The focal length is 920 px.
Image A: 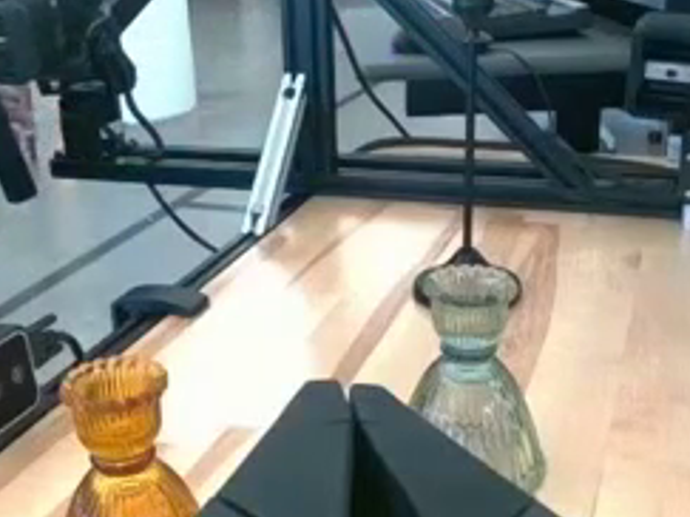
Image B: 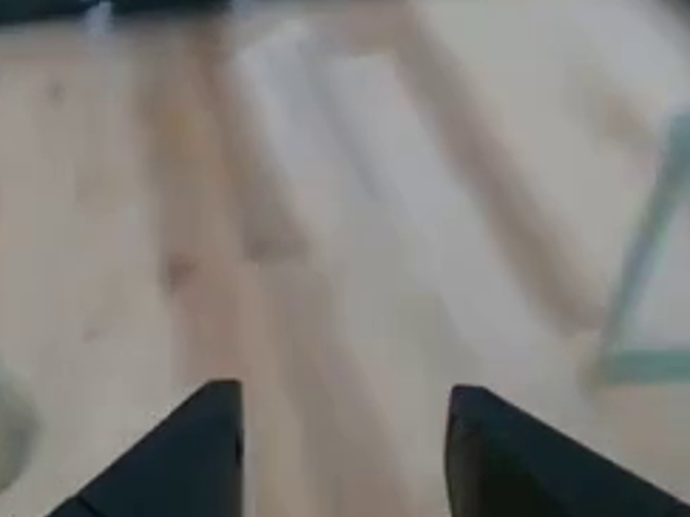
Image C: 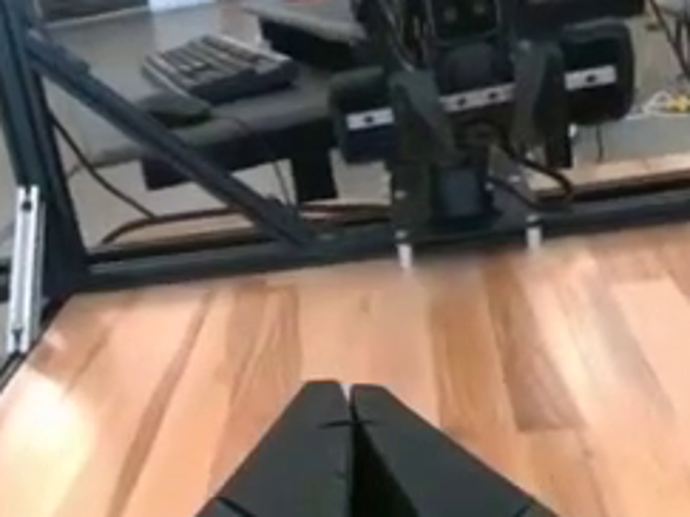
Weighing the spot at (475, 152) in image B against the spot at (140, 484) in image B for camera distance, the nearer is the spot at (140, 484) in image B.
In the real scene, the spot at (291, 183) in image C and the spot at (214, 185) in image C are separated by 35.4 centimetres, point to point.
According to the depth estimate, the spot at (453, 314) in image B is 46.0 centimetres from the camera.
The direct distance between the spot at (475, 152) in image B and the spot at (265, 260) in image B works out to 15.4 centimetres.
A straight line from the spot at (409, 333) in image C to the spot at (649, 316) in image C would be 16.0 centimetres long.
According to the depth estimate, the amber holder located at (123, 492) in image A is 32.7 centimetres from the camera.
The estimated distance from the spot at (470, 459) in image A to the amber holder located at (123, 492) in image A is 26.8 centimetres.
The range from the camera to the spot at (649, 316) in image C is 64.4 centimetres.
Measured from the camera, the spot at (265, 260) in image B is 48.3 centimetres away.
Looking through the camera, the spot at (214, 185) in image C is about 79.4 centimetres away.
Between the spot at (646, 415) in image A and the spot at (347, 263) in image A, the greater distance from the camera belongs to the spot at (347, 263) in image A.
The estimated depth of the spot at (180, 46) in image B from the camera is 64.3 centimetres.
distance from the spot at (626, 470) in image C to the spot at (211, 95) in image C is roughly 82.8 centimetres
